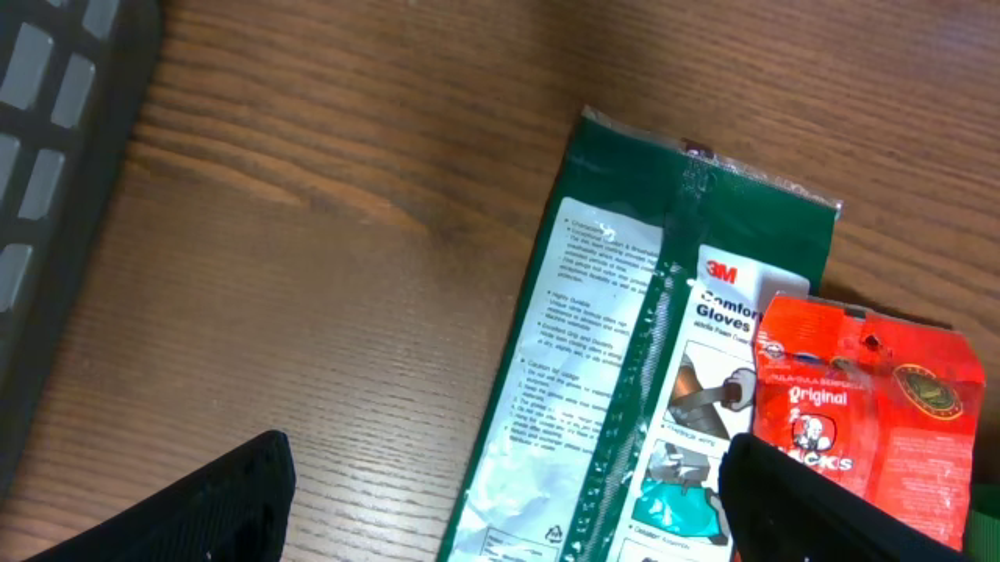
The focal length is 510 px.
how far r the fingers from the green pack at [678, 236]

Looks like 7.2 inches.

Fingertips: closer than 4 inches to the red snack packet at [869, 377]?

no

